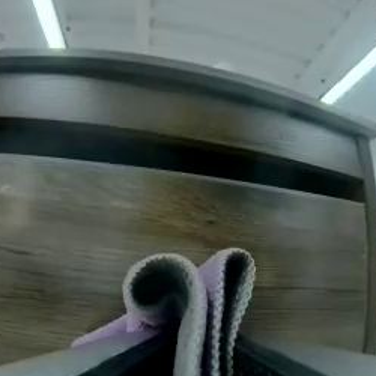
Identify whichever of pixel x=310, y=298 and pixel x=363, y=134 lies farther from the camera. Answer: pixel x=363, y=134
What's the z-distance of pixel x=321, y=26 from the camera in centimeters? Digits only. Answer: 190.5
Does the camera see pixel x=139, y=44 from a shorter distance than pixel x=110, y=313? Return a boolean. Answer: False
